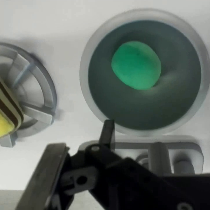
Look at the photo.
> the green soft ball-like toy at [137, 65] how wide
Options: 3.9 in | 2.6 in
2.6 in
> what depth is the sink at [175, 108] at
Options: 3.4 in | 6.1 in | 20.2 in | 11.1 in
11.1 in
